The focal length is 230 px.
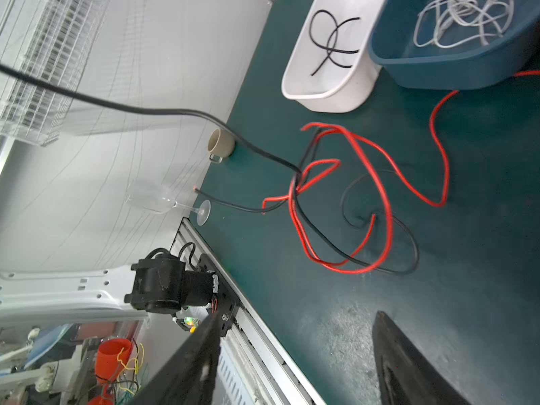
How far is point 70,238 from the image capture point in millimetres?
635

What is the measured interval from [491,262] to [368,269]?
0.376 feet

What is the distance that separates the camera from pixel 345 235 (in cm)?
29.8

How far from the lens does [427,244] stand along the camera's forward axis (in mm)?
220

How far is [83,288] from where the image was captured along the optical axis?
38.8cm

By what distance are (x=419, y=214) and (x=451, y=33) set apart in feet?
0.71

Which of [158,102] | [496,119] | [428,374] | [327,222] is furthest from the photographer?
[158,102]

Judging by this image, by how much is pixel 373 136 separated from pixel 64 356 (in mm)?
1513

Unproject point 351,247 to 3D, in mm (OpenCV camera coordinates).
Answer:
(107, 54, 287)

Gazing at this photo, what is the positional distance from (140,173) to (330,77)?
1.826 ft

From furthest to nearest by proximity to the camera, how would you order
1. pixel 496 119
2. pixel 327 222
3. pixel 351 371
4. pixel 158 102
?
pixel 158 102
pixel 327 222
pixel 351 371
pixel 496 119

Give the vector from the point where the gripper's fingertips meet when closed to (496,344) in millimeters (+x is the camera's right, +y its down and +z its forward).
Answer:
(172, 60, 71)

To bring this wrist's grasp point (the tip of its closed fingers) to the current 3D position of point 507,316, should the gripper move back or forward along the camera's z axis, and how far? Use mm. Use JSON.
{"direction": "forward", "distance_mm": 69}

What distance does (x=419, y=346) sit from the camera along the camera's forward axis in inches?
8.11

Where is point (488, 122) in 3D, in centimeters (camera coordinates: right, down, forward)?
(22.1, -7.5, 20.3)

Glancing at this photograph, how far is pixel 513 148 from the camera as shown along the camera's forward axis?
18.3 centimetres

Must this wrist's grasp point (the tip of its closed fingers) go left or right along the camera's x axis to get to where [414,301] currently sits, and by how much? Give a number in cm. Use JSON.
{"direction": "right", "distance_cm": 13.6}

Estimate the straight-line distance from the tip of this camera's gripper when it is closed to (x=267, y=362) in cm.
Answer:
30.7

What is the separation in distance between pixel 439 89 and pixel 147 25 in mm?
680

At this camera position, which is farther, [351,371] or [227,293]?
[227,293]

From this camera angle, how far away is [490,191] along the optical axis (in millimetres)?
189

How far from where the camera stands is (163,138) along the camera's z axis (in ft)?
2.23

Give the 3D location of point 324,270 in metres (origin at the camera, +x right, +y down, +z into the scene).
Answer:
(0.077, 0.088, 0.311)

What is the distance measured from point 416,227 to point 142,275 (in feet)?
1.36

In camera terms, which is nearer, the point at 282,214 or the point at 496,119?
the point at 496,119

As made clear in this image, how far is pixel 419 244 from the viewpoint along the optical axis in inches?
8.88

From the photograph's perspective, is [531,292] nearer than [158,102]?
Yes
